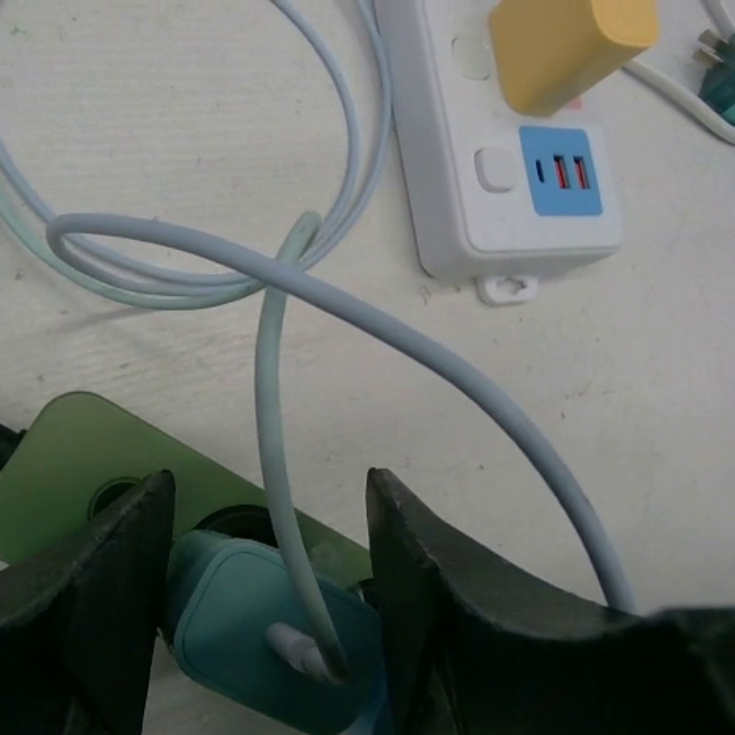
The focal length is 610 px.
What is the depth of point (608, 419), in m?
0.255
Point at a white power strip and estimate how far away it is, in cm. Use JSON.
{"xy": [510, 191], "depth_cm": 21.0}
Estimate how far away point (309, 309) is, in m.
0.209
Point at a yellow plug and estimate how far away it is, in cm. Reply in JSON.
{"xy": [558, 47], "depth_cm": 19.1}
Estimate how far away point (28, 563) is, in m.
0.092
